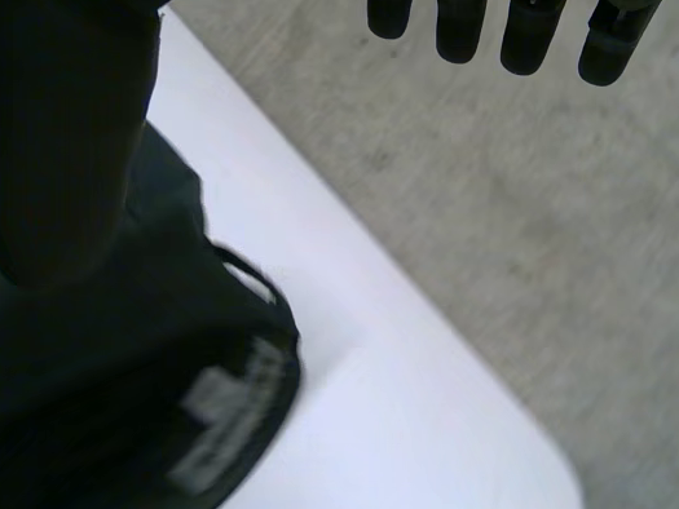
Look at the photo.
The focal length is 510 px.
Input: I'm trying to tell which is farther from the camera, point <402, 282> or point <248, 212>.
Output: Point <402, 282>.
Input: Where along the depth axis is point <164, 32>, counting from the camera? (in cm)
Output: Roughly 59.2 cm.
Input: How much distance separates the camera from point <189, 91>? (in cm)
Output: Roughly 53.4 cm.
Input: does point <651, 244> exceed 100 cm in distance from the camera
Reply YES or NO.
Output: NO.
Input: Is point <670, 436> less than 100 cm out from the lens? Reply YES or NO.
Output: YES.
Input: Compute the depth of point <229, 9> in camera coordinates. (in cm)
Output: Roughly 63.5 cm.
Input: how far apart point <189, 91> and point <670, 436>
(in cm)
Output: Roughly 65.0 cm.
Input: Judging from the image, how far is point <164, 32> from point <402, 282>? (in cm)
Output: Roughly 40.3 cm.
